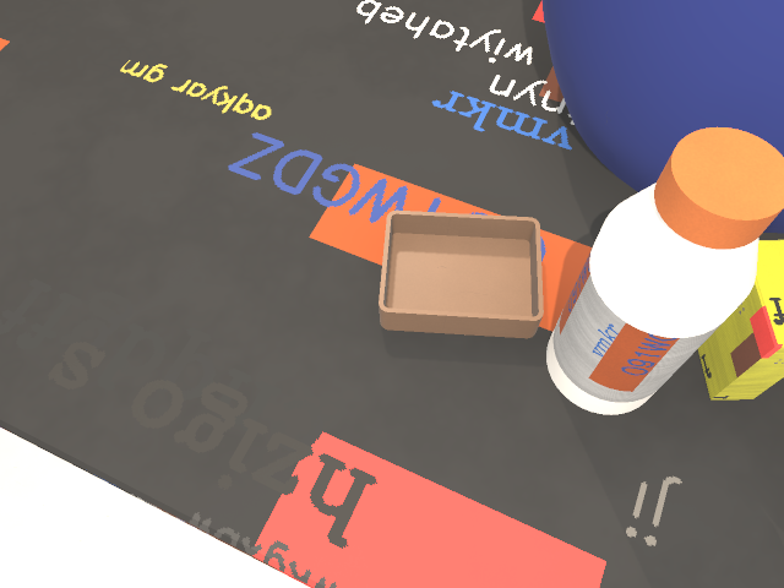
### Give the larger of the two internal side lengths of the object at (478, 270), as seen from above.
about 0.063 meters

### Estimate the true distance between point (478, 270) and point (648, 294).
about 0.112 meters

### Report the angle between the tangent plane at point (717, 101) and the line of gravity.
about 8°

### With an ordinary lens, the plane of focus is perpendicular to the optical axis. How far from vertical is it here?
about 61°

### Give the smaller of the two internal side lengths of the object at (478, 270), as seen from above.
about 0.047 meters

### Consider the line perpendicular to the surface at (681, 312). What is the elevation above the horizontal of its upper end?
about 21°

